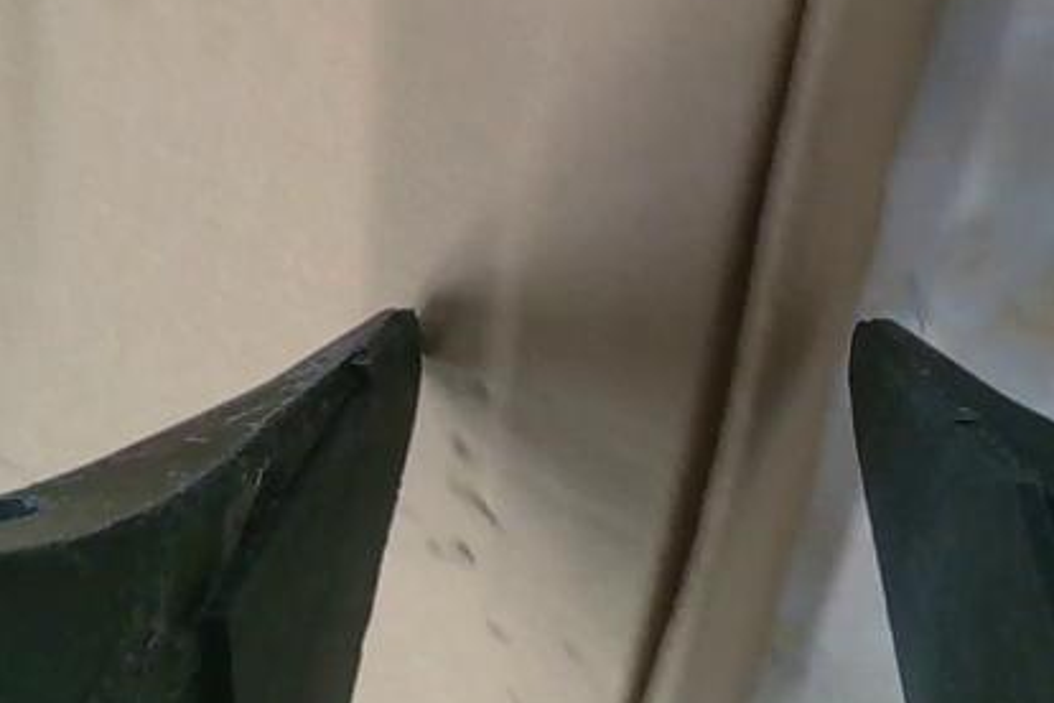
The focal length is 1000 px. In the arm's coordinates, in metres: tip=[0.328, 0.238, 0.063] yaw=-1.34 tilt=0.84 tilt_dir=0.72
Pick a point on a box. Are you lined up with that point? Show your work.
Box: pixel (283, 1)
Going straight down, the gripper lands at: (624, 347)
Gap right in the picture ≈ -0.048 m
Gap up in the picture ≈ 0.051 m
Picture right, in the arm's axes = (cos(yaw), sin(yaw)) = (cos(-1.34), sin(-1.34)) = (0.229, -0.973)
Picture up, in the arm's axes = (-sin(yaw), cos(yaw)) = (0.973, 0.229)
Move = gap right · picture right + gap up · picture up = -0.048 · (0.229, -0.973) + 0.051 · (0.973, 0.229) = (0.039, 0.058) m
Target = tip + move = (0.328, 0.238) + (0.039, 0.058) = (0.367, 0.296) m
Length of the move = √(0.039² + 0.058²) = 0.070 m
Lined up (within 0.02 m)? 0.070 ≥ 0.02, so no
